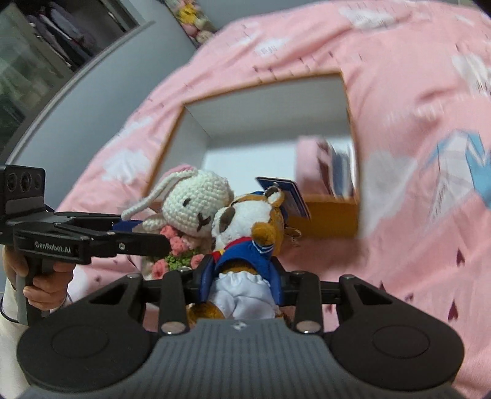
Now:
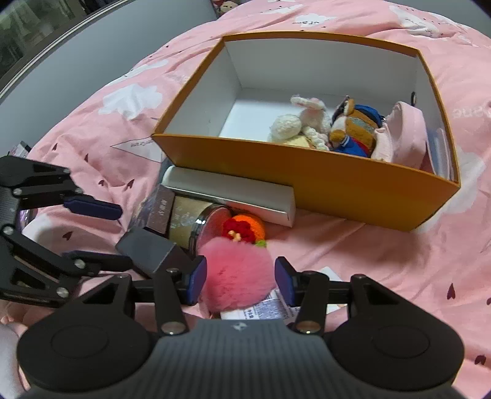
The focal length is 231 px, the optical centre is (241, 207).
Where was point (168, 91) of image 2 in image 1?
[152, 156]
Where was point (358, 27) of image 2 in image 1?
[309, 44]
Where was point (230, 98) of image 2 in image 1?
[201, 150]
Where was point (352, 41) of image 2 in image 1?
[281, 82]
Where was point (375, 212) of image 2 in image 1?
[310, 230]
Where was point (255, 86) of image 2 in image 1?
[220, 134]
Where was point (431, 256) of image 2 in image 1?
[370, 257]
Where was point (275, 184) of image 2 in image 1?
hidden
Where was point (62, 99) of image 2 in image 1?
[68, 156]
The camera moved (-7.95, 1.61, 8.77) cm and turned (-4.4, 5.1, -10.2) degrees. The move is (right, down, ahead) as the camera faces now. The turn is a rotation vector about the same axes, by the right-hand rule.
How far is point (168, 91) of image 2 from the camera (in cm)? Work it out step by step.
In image 1: (152, 156)
Lens distortion: too large to triangulate
Depth by eye ~ 35.3 cm
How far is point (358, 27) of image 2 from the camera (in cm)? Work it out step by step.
In image 1: (309, 44)
Lens distortion: too large to triangulate
Depth by eye ~ 40.4 cm
